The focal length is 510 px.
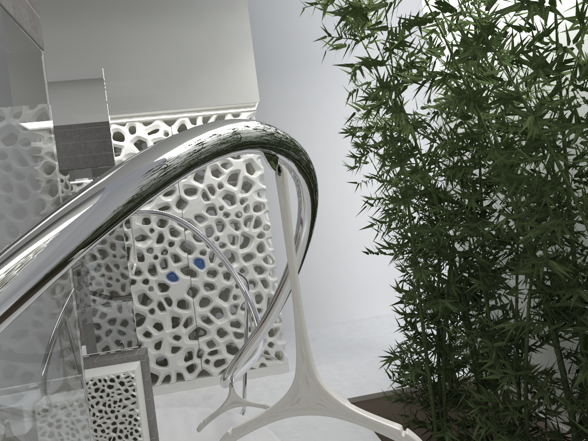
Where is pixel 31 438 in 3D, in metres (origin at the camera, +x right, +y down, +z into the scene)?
(-0.72, 0.60, 1.39)

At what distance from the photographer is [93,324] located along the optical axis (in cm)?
353

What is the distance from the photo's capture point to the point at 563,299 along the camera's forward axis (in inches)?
96.0

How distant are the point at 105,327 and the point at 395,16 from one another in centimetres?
734

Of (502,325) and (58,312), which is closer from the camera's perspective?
(58,312)

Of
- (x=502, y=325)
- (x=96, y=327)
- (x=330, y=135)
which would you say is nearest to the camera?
(x=502, y=325)

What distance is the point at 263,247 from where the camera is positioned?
6028 mm

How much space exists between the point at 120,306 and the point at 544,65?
2.97 m

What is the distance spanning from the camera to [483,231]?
9.85ft

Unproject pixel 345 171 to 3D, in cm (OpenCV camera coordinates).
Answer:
(87, -82, 852)

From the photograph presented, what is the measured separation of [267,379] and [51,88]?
3.83 metres

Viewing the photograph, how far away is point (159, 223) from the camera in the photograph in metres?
8.01

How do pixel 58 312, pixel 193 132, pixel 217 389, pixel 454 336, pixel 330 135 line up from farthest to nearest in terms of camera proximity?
pixel 330 135, pixel 217 389, pixel 454 336, pixel 58 312, pixel 193 132

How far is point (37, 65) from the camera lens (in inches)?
74.0

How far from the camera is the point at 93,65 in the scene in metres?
5.34

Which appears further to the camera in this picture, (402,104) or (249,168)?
(249,168)

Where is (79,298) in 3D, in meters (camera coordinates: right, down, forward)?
(-1.48, 0.54, 3.52)

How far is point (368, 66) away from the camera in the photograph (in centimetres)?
312

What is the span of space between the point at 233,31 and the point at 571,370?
4.54m

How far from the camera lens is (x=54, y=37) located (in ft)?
17.3

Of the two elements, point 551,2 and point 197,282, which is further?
point 197,282

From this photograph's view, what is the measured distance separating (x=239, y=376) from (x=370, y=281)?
5427 millimetres

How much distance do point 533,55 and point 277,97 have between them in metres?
6.48
